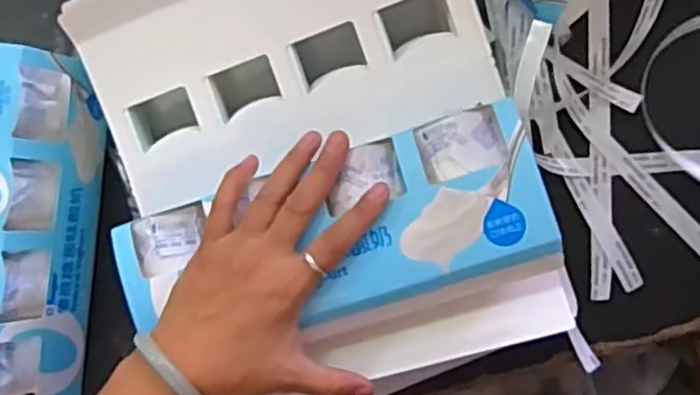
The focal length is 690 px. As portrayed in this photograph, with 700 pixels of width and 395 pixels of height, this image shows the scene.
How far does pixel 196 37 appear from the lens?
489 millimetres

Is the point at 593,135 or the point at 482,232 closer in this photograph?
the point at 482,232

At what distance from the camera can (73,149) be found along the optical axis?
53.5 centimetres

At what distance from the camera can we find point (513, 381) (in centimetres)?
57.4

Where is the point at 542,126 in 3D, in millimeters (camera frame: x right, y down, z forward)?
(141, -51, 497)

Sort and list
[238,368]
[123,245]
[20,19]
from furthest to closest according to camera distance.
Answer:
[20,19] → [123,245] → [238,368]

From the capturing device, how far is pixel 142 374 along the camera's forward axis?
39.6 centimetres

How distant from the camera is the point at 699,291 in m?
0.48

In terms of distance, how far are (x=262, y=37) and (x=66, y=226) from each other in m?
0.21

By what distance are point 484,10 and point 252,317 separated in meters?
0.28

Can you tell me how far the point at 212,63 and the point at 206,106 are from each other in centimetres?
3.0

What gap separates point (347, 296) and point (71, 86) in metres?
0.27

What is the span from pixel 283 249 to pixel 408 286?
3.12 inches

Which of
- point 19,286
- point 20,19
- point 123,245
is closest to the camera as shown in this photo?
point 123,245

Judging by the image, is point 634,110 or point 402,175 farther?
point 634,110

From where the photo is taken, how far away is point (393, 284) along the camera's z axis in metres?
0.42

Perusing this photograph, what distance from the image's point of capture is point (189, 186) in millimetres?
494

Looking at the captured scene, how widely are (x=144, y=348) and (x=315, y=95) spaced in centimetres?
20.0

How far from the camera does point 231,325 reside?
403mm

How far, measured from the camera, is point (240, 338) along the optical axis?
1.322 feet

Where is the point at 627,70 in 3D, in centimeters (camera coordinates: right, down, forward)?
(19.9, -9.0, 48.5)

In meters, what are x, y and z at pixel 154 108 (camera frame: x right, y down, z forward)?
(-0.150, -0.069, 0.548)

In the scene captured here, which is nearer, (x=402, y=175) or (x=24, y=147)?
(x=402, y=175)
